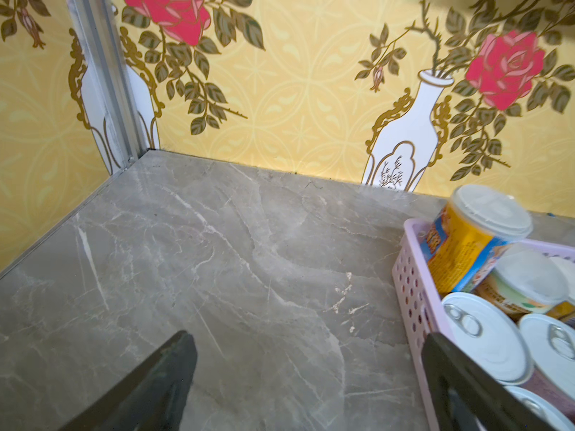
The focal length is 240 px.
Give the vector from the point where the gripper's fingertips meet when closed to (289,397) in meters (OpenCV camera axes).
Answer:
(-0.004, 0.100, 0.117)

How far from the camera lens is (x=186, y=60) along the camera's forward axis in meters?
0.41

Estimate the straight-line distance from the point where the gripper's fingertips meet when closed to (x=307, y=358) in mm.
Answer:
163

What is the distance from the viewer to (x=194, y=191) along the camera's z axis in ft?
1.33

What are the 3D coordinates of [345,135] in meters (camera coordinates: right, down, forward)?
(0.116, -0.147, 0.461)

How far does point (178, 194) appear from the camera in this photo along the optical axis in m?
0.40

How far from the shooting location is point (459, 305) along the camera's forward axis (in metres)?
0.22

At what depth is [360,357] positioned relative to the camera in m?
0.24

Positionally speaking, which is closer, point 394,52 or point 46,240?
point 46,240

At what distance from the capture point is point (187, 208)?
374mm

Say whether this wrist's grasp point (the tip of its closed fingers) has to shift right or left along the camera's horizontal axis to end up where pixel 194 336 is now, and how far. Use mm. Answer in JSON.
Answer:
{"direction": "left", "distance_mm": 96}

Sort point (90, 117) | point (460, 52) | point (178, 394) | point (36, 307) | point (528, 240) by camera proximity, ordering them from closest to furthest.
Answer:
point (178, 394) → point (36, 307) → point (528, 240) → point (460, 52) → point (90, 117)

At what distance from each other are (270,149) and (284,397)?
1.285 ft

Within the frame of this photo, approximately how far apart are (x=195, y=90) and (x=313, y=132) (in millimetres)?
223

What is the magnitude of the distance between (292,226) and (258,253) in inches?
2.81

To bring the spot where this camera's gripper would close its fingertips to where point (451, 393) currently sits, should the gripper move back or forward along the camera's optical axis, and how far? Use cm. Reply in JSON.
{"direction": "back", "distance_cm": 2.1}

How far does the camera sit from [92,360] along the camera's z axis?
0.22 metres

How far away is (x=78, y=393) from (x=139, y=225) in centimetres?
18.3

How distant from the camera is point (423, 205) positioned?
18.02 inches

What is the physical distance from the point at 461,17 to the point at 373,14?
0.14 meters

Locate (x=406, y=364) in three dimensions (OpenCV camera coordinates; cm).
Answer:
(12.2, 14.2, 24.1)

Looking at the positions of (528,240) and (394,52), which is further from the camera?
(394,52)

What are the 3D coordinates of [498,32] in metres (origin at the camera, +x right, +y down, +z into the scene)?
(0.333, -0.271, 0.348)

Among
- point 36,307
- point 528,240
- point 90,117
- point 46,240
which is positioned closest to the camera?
point 36,307

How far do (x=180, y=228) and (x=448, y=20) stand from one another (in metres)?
0.49

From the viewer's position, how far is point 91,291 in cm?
26.7

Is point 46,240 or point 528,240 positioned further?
point 46,240
